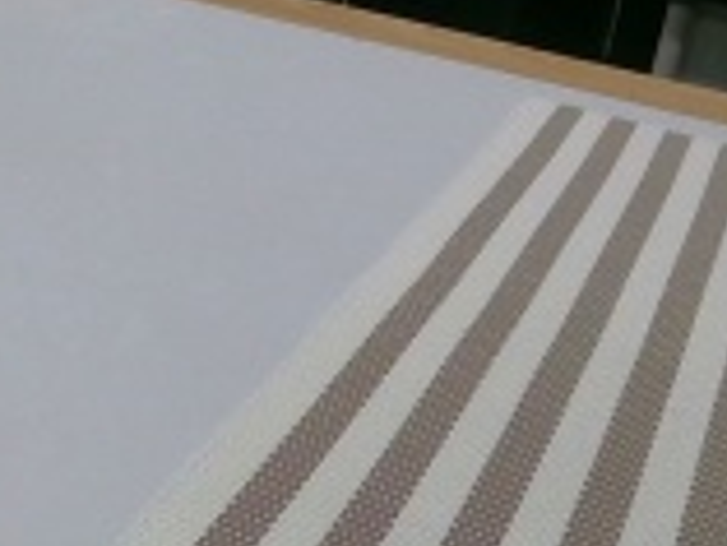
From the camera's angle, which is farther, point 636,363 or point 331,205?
point 331,205

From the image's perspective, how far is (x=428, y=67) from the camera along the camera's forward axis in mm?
455

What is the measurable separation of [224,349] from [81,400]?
4.0cm

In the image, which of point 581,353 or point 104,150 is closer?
point 581,353

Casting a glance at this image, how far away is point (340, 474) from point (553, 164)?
0.188m

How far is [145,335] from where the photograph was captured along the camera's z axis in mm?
271

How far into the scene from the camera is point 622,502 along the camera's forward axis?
22.9cm

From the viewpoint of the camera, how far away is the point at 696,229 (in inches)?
13.50

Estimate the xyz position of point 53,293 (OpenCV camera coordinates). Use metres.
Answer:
(-0.088, 0.006, 0.285)

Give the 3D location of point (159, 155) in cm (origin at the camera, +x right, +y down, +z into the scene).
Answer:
(-7.4, -4.3, 36.2)

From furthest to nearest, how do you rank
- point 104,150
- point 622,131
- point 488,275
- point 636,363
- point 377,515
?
point 622,131 > point 104,150 > point 488,275 > point 636,363 > point 377,515

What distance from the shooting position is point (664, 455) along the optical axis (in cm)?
24.5

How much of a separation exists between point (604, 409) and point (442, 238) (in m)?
0.090

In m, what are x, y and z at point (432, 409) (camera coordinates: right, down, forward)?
(0.017, 0.034, 0.253)

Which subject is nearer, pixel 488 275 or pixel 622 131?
pixel 488 275

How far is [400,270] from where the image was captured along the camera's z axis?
1.009 feet

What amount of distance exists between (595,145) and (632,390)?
15.5 cm

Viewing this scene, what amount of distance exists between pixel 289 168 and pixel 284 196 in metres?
0.021

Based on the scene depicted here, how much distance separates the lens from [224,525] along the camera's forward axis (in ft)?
0.709

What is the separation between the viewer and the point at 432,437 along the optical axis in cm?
24.4

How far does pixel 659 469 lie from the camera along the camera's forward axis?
0.240 m

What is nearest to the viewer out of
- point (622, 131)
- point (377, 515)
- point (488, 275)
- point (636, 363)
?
point (377, 515)

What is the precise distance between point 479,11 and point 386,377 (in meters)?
1.634
